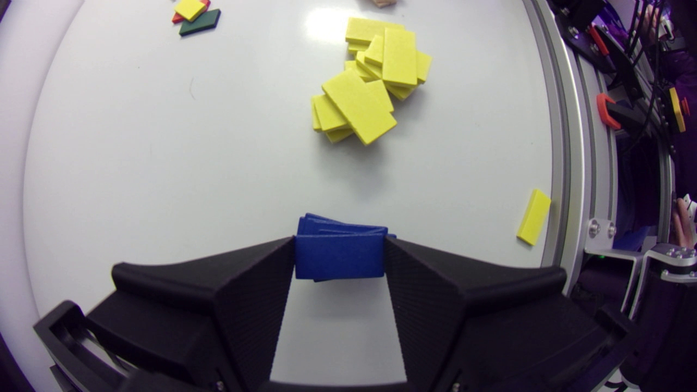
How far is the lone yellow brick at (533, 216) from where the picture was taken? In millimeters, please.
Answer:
It's about 148 mm away.
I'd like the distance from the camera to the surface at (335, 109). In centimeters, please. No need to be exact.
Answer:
Depth: 13 cm.
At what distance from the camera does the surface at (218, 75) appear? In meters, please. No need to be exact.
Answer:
Roughly 0.17 m from the viewpoint.
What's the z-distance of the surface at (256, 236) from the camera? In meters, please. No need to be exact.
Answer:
Close to 0.16 m.
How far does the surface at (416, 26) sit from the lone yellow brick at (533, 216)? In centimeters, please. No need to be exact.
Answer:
Roughly 18 cm in a straight line.
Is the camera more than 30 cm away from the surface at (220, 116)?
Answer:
No
